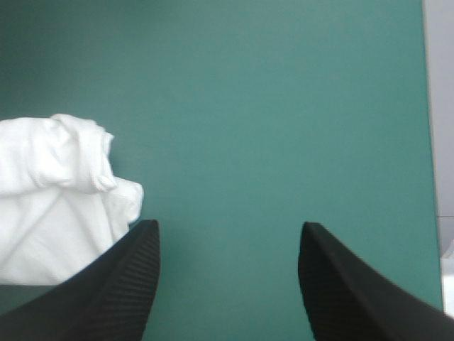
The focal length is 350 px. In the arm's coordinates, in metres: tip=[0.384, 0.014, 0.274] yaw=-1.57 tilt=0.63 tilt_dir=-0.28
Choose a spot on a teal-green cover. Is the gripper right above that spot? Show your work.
Teal-green cover: at (260, 117)
Going straight down, the gripper lands at: (181, 240)
Offset right in the image ~ 0.072 m
Offset up in the image ~ 0.120 m
Image right, in the arm's axes = (cos(yaw), sin(yaw)) = (cos(-1.57), sin(-1.57)) = (0.001, -1.000)
Image up, in the arm's axes = (-sin(yaw), cos(yaw)) = (1.000, 0.001)
Move = offset right * image right + offset up * image up = 0.072 * (0.001, -1.000) + 0.120 * (1.000, 0.001) = (0.120, -0.072) m
Goal = tip + move = (0.384, 0.014) + (0.120, -0.072) = (0.504, -0.058) m
Distance to move = sqrt(0.120**2 + (-0.072)**2) = 0.140 m
Lined up (within 0.02 m)? 0.140 >= 0.02, so no
